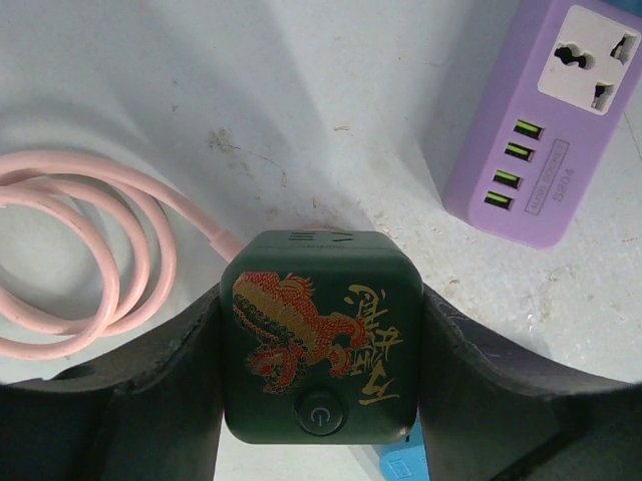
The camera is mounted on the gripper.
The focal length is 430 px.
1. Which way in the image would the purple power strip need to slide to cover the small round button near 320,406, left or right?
Left.
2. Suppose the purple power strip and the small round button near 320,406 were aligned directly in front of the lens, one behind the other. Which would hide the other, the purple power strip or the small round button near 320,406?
The small round button.
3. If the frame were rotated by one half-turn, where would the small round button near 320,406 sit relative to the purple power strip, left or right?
Right.
